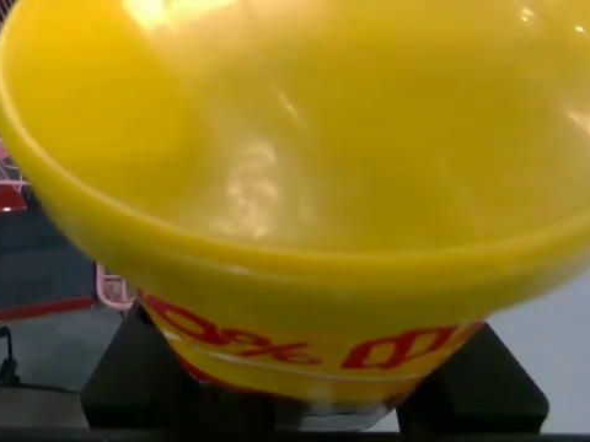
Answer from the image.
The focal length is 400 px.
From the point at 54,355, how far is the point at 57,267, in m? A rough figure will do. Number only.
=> 0.21
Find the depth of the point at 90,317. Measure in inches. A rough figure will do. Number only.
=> 36
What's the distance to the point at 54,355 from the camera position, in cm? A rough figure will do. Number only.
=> 88
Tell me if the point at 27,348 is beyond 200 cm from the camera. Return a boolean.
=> false
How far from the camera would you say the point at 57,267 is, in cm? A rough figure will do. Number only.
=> 88
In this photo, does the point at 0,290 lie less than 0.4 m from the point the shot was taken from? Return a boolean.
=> false
